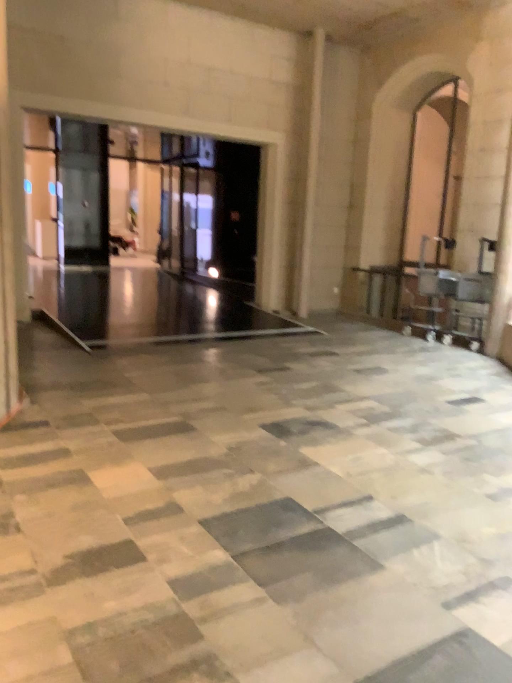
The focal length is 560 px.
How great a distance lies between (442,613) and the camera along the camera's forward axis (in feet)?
7.53

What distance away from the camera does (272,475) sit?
352 centimetres

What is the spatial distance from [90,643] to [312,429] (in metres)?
2.55

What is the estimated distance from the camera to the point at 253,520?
2953mm

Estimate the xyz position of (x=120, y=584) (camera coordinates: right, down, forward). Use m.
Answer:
(-0.58, 1.03, 2.39)

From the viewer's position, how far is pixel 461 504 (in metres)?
3.24

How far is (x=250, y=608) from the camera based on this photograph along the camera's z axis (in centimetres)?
227

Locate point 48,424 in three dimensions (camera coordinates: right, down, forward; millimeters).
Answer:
(-1547, 627, 4180)

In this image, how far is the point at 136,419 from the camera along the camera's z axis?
14.3ft

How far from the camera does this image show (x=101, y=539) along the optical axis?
8.93 ft

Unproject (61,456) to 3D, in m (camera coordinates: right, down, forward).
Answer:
(-1.27, 0.75, 3.65)

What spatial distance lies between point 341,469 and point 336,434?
0.62 metres

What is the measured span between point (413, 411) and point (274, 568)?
2715mm

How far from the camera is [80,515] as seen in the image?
9.64 feet

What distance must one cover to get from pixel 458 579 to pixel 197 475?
5.23 feet

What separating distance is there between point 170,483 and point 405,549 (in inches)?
54.3

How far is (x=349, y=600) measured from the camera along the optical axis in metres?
2.35
